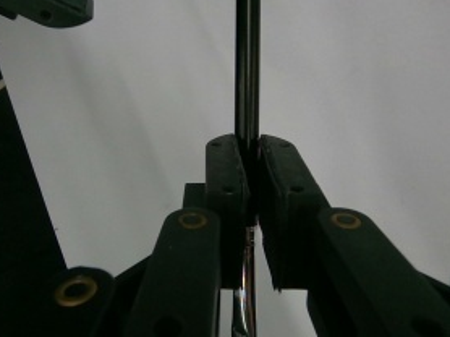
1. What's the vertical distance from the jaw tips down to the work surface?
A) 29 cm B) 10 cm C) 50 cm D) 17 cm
B) 10 cm
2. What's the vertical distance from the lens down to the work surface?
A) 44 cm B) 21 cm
B) 21 cm
